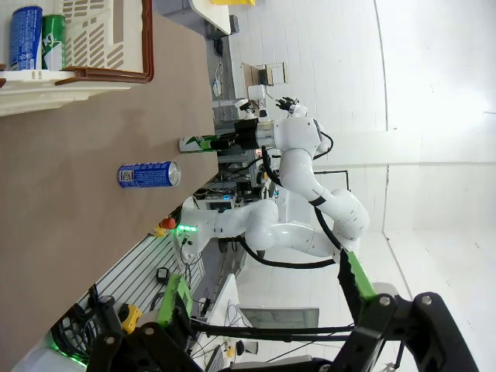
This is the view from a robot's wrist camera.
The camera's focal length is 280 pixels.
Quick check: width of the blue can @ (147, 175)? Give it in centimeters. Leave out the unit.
5.0
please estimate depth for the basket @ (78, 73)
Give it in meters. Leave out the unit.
0.218
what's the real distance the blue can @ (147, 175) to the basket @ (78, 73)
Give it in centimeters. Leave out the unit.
34.4
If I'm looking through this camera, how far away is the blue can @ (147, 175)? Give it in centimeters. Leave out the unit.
54.9
